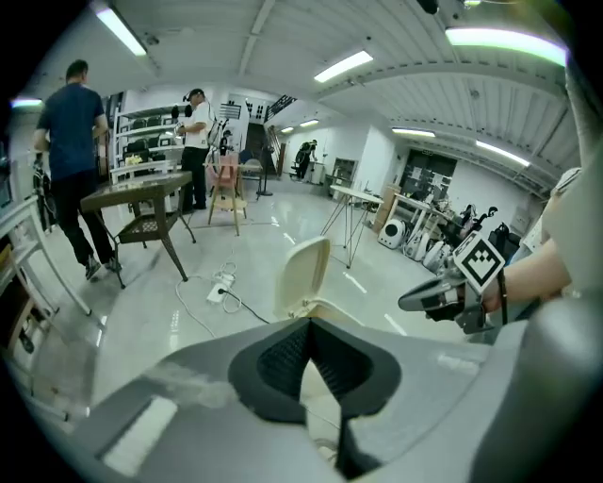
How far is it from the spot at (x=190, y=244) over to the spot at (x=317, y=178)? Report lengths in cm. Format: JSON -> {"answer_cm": 430.4}
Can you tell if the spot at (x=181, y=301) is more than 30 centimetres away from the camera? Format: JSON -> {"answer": true}
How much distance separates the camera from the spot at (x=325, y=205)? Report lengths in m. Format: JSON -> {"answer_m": 3.386}
